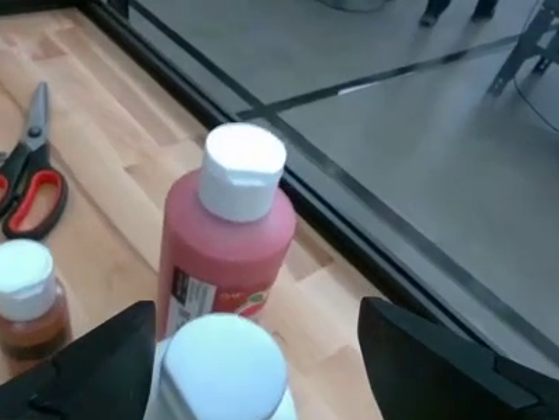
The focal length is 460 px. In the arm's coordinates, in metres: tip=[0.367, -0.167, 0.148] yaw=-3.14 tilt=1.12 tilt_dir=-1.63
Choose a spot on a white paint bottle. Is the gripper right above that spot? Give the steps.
White paint bottle: pixel (216, 405)
Going straight down, the gripper lands at: (268, 326)
Gap right in the picture ~ -0.012 m
Gap up in the picture ~ -0.020 m
Picture right, in the arm's axes = (cos(yaw), sin(yaw)) = (cos(-3.14), sin(-3.14)) = (-1.000, -0.002)
Picture up, in the arm's axes = (-sin(yaw), cos(yaw)) = (0.002, -1.000)
Move = gap right * picture right + gap up * picture up = -0.012 * (-1.000, -0.002) + (-0.020) * (0.002, -1.000) = (0.012, 0.020) m
Target = tip + move = (0.367, -0.167) + (0.012, 0.020) = (0.379, -0.147) m
Length of the move = sqrt(0.012**2 + 0.020**2) = 0.023 m
Lined up (within 0.02 m)? 0.023 >= 0.02, so no
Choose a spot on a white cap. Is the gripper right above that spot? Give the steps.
White cap: pixel (242, 178)
Going straight down, the gripper lands at: (268, 326)
Gap right in the picture ~ -0.006 m
Gap up in the picture ~ 0.054 m
Picture right, in the arm's axes = (cos(yaw), sin(yaw)) = (cos(-3.14), sin(-3.14)) = (-1.000, -0.002)
Picture up, in the arm's axes = (-sin(yaw), cos(yaw)) = (0.002, -1.000)
Move = gap right * picture right + gap up * picture up = -0.006 * (-1.000, -0.002) + 0.054 * (0.002, -1.000) = (0.006, -0.054) m
Target = tip + move = (0.367, -0.167) + (0.006, -0.054) = (0.373, -0.221) m
Length of the move = sqrt(0.006**2 + (-0.054)**2) = 0.054 m
Lined up (within 0.02 m)? 0.054 >= 0.02, so no
